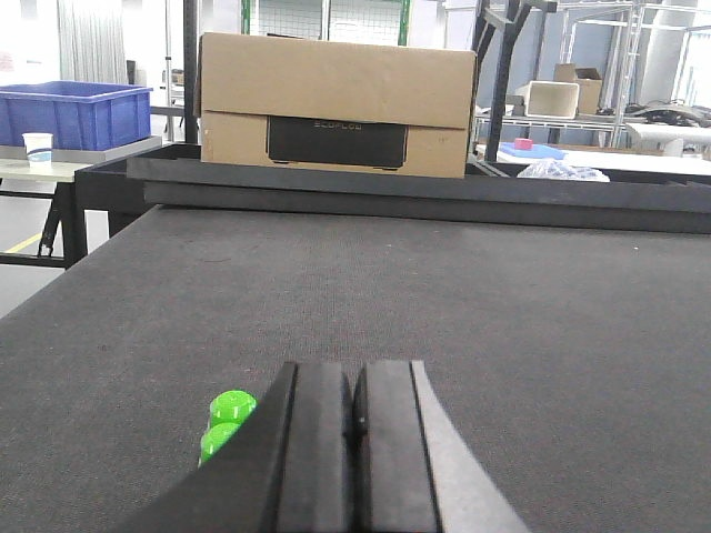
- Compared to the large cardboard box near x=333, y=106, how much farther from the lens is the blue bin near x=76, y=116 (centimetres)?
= 48.5
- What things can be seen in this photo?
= Cardboard boxes, a blue crate, a cup, green objects, shelving, a dark table surface and the gripper
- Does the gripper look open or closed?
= Closed, or nearly closed
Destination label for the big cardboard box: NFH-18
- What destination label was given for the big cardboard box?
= NFH-18
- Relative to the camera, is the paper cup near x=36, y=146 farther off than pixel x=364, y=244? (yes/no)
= yes
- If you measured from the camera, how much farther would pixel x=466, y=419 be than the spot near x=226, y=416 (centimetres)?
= 8.3
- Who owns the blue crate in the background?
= I can't tell from the photo who owns the blue crate.
